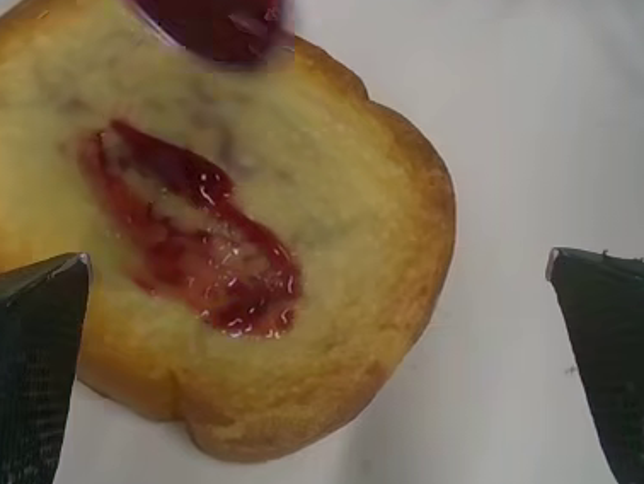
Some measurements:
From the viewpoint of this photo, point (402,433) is 15.9 centimetres away.
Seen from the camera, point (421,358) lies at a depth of 17.0 centimetres.
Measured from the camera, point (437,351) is 17.1 centimetres away.
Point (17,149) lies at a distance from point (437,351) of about 11.2 centimetres.
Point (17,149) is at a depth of 15.2 centimetres.
